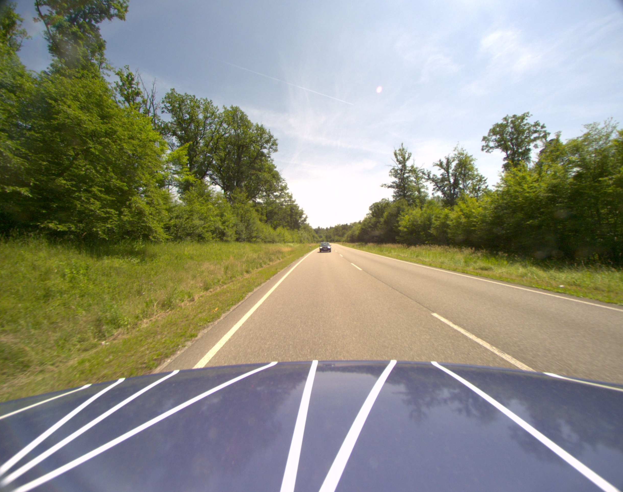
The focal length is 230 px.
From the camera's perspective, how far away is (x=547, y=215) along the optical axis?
1317 cm

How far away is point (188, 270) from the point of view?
35.1ft

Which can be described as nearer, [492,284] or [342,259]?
[492,284]

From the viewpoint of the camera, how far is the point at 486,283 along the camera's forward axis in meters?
8.59

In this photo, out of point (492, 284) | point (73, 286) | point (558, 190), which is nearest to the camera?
point (73, 286)

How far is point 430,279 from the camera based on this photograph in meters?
9.91

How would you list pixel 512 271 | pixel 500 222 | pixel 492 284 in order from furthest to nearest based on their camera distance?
pixel 500 222, pixel 512 271, pixel 492 284

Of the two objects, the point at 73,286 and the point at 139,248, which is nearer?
the point at 73,286

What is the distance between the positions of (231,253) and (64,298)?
12.1 m

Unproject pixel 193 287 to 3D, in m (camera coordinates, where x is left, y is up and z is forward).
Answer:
(4.41, -1.55, 8.70)

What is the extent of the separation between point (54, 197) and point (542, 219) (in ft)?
79.3

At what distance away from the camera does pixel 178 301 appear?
687 cm

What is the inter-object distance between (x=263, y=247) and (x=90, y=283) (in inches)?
850

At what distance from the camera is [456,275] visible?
10501 millimetres

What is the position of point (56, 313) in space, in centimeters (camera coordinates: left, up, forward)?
(546, -145, 506)

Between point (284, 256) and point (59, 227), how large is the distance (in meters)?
18.0

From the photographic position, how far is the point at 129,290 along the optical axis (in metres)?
7.14

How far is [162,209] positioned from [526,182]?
20.8 metres

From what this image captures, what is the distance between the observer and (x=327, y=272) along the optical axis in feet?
40.9

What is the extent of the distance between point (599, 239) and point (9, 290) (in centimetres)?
2302

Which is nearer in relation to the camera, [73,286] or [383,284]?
[73,286]

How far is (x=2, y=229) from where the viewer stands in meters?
7.43

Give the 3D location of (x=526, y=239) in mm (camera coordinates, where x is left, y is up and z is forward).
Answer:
(-14050, 402, 14920)
